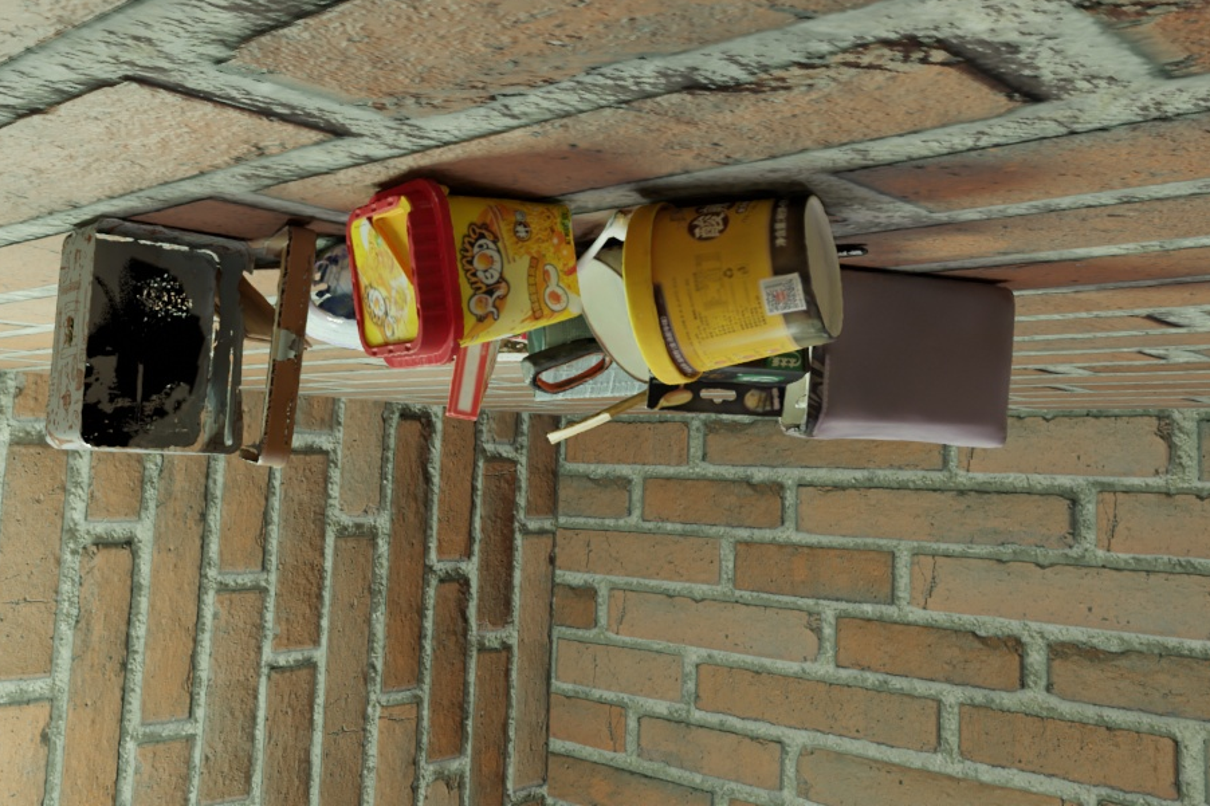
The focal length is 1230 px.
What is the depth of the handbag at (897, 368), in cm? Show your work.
Endpoints: (785, 392), (1009, 392)
Physical size ≈ 19.5 cm
Apparent size = 1009 - 785 = 224 px
Distance = focal length · physical size / apparent size = 1230 · 19.5 / 224 = 107.1 cm
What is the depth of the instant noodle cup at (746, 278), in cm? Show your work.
Endpoints: (624, 289), (842, 289)
Physical size ≈ 13.8 cm
Apparent size = 842 - 624 = 218 px
Distance = focal length · physical size / apparent size = 1230 · 13.8 / 218 = 77.9 cm
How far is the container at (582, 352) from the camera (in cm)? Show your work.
Endpoints: (524, 382), (640, 382)
Physical size ≈ 10.4 cm
Apparent size = 640 - 524 = 116 px
Distance = focal length · physical size / apparent size = 1230 · 10.4 / 116 = 110.3 cm
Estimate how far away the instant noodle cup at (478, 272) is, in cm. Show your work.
Endpoints: (351, 272), (576, 272)
Physical size ≈ 14.6 cm
Apparent size = 576 - 351 = 225 px
Distance = focal length · physical size / apparent size = 1230 · 14.6 / 225 = 79.8 cm
